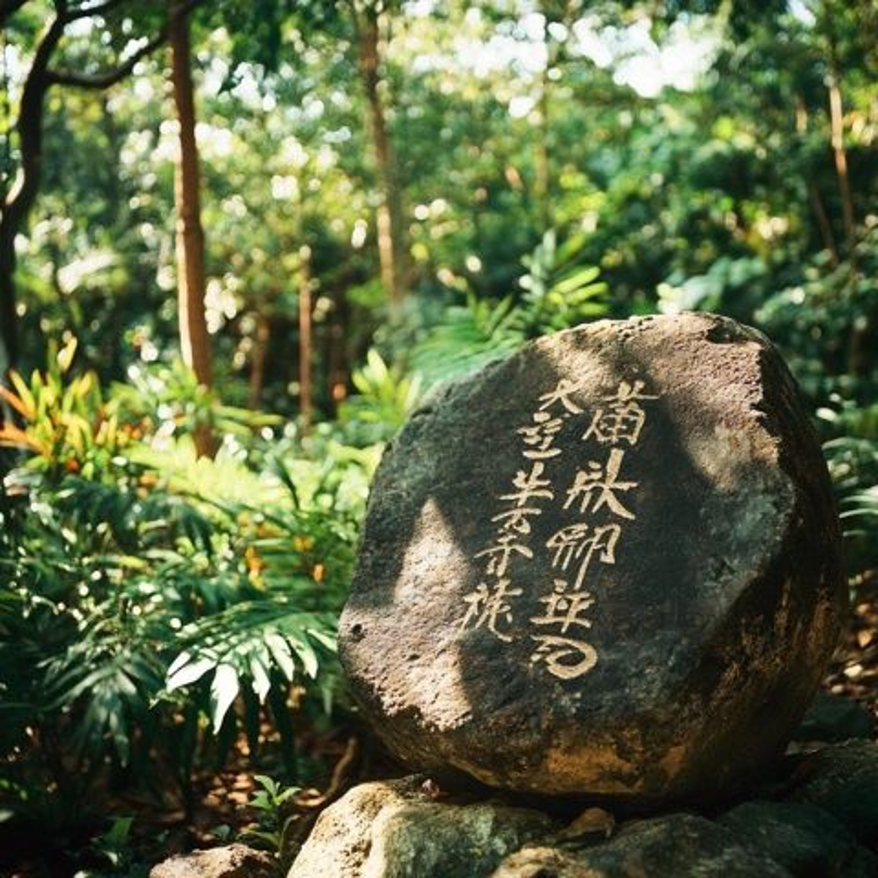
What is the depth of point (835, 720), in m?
3.174
